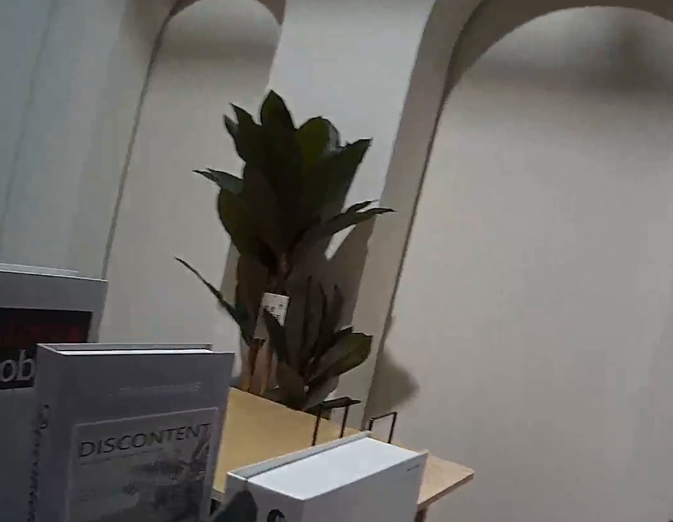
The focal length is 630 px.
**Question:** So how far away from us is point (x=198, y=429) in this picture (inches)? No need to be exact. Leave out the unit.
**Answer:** 21

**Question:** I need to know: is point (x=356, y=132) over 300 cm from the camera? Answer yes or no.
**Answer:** No

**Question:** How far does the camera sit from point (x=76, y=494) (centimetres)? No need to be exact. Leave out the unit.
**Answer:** 44

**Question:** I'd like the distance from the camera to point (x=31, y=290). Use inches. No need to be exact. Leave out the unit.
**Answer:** 22

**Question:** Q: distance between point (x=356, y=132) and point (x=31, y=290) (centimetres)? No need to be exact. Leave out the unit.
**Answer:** 137

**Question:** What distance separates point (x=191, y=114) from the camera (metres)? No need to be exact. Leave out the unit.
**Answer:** 2.46

